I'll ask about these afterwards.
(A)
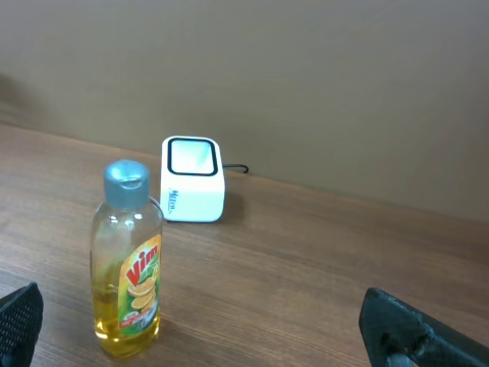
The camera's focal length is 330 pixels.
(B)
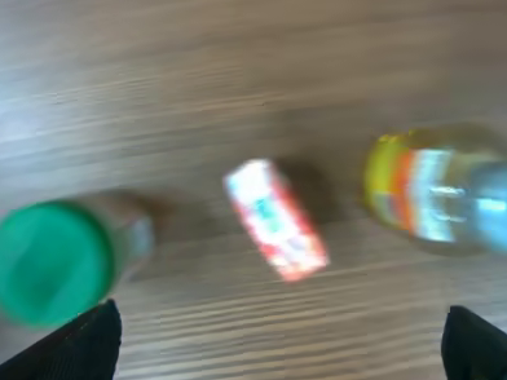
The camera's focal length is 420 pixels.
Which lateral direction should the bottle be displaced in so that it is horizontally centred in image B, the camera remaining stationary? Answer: left
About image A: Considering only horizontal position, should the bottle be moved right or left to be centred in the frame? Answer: right
